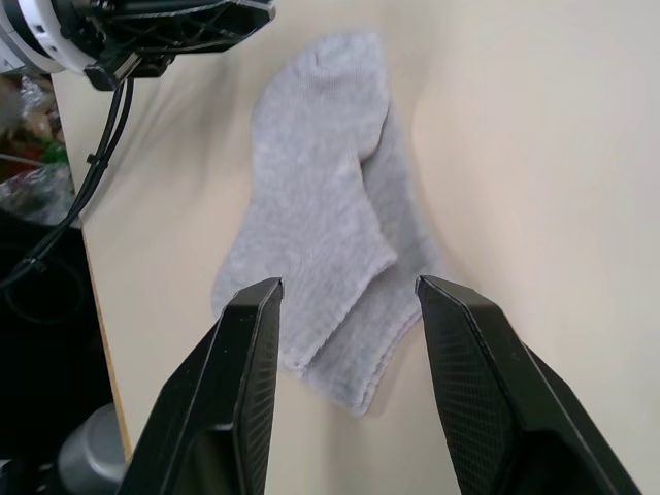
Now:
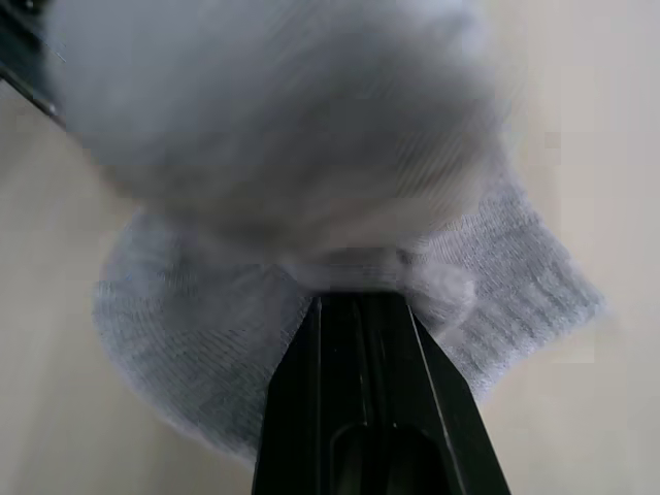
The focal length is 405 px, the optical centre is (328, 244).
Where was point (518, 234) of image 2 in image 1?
[440, 258]
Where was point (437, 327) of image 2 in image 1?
[392, 319]
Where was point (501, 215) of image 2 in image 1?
[431, 247]
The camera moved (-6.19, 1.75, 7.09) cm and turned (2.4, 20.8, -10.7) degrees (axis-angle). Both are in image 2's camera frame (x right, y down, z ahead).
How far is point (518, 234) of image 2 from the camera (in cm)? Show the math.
Same point in image 1: (440, 258)
Lens distortion: small
Corrected for the turn = (440, 258) rotated by (-2.4, -20.8, 10.7) degrees = (285, 281)
Disparity in x = 285 - 518 = -233 px
Pixels from centre = 285 - 328 = -43 px
Depth = (focal length · move right - pixels from centre · move ahead) / disparity = (405 · (-6.19) - (-43) · 7.09) / (-233) = (-2506.95 - (-304.87)) / (-233) = -2202.08 / (-233) = 9.5 cm
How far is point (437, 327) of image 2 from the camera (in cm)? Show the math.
Same point in image 1: (392, 319)
Lens distortion: small
Corrected for the turn = (392, 319) rotated by (-2.4, -20.8, 10.7) degrees = (227, 335)
Disparity in x = 227 - 437 = -210 px
Pixels from centre = 227 - 328 = -101 px
Depth = (focal length · move right - pixels from centre · move ahead) / disparity = (405 · (-6.19) - (-101) · 7.09) / (-210) = (-2506.95 - (-716.09)) / (-210) = -1790.86 / (-210) = 8.5 cm
